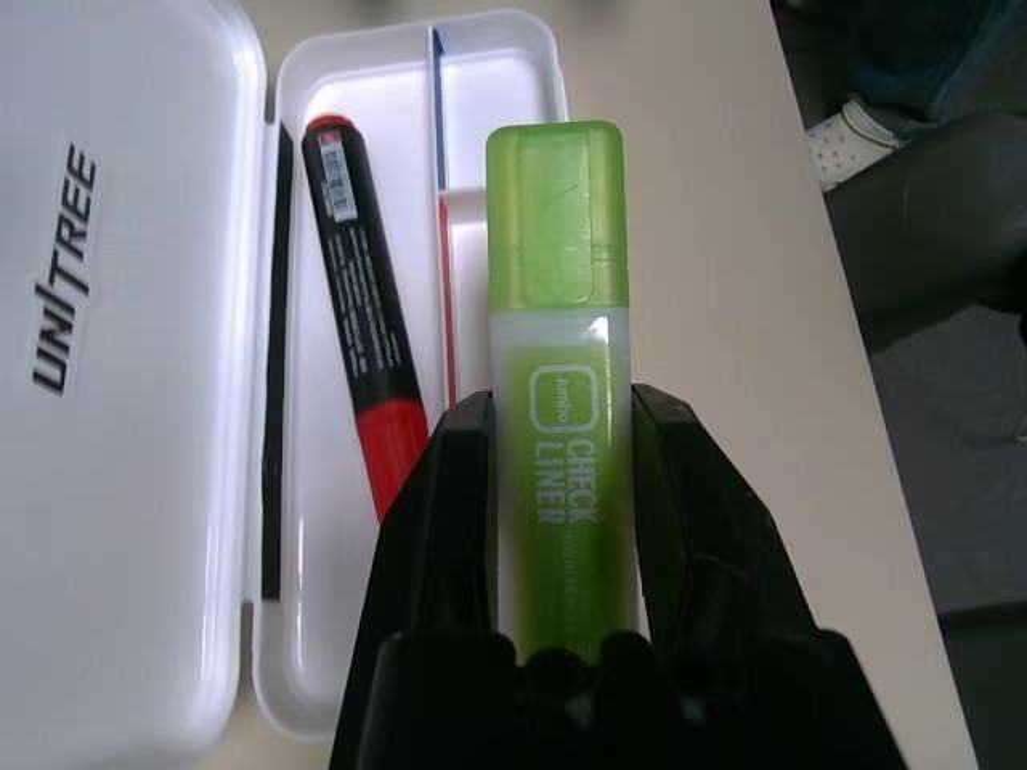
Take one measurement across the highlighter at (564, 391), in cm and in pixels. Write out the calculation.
True size ≈ 2.3 cm
Edge pixels: (494, 394), (629, 390)
Size in the image = √((629 - 494)² + (394 - 390)²) = 135 px
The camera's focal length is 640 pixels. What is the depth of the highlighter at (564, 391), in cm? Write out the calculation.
Depth = focal length · true size / size in the image = 640 · 2.3 / 135 = 10.9 cm
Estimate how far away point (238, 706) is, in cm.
15.2
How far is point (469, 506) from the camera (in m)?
0.087
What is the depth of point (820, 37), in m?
1.068
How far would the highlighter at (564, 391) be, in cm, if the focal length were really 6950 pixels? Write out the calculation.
Depth = focal length · true size / size in the image = 6950 · 2.3 / 135 = 118.4 cm
